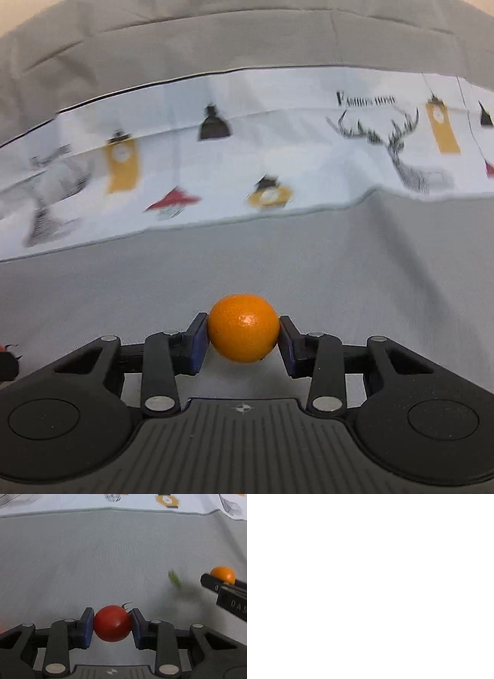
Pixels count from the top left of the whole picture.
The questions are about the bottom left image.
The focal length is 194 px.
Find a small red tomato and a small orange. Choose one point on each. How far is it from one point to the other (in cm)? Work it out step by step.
Small red tomato: at (112, 625), depth ~ 12.6 cm
Small orange: at (224, 573), depth ~ 22.7 cm
Offset across the image ~ 15.1 cm
Depth offset = 22.7 - 12.6 = 10.1 cm
Total distance = sqrt(offset across the image**2 + depth offset**2) = sqrt(15.1**2 + 10.1**2) = 18.2 cm
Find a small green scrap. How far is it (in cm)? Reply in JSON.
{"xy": [174, 577], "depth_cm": 30.8}
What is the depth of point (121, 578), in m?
0.287
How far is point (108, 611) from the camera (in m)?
0.132
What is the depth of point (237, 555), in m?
0.368
